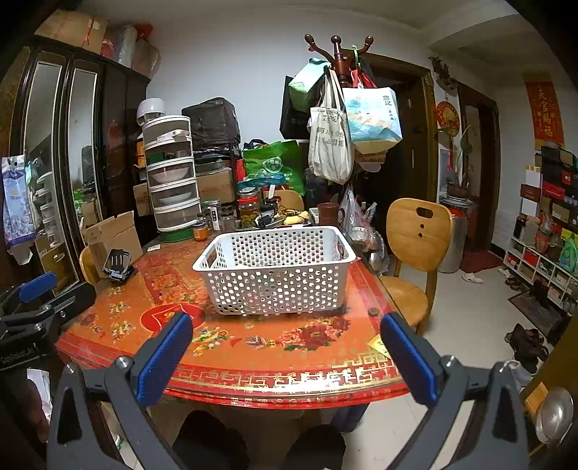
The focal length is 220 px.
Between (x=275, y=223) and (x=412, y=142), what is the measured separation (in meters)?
2.043

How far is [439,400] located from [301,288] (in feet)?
1.197

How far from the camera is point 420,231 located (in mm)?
1006

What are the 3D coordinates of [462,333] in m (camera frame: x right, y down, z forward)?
(1.226, 0.593, 1.100)

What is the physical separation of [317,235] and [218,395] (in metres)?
0.446

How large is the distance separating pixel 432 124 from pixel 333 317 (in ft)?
7.561

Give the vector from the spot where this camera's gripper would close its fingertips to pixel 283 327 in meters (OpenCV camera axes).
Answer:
(-0.006, 0.120, 0.294)

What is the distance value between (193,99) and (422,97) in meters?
2.195

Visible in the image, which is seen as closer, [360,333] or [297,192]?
[360,333]

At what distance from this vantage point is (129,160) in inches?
50.20

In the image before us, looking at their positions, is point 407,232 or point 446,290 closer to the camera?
point 407,232

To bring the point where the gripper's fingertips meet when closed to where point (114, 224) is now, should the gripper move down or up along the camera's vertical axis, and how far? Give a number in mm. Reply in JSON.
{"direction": "up", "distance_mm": 126}

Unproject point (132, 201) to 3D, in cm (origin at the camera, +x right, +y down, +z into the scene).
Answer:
(-115.4, -35.3, 135.0)

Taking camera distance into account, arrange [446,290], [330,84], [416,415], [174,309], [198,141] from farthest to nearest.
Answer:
1. [446,290]
2. [198,141]
3. [330,84]
4. [416,415]
5. [174,309]

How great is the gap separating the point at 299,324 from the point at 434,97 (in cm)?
253.0

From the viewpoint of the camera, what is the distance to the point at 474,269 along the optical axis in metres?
1.818

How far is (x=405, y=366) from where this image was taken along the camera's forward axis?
0.078m

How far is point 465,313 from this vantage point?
4.127ft

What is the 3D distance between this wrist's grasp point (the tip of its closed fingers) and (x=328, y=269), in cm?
27.4

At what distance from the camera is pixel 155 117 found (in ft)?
4.134

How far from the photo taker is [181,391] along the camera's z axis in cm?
28.3

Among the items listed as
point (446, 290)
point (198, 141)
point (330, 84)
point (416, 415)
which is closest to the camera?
point (416, 415)

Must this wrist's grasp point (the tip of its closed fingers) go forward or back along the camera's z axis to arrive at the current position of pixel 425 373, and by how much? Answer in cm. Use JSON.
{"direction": "back", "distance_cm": 6.8}

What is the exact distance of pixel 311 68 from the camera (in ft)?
2.928

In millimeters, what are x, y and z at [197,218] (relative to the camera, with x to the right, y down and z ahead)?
(-429, -142, 1013)

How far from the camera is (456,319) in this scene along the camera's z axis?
1236 mm
